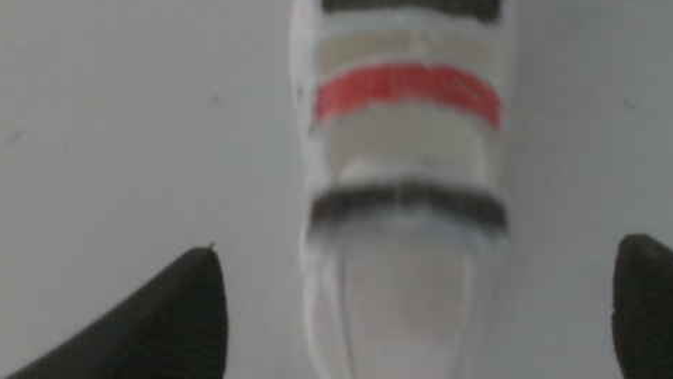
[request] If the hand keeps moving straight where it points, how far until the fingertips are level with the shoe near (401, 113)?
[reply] Roughly 38 millimetres
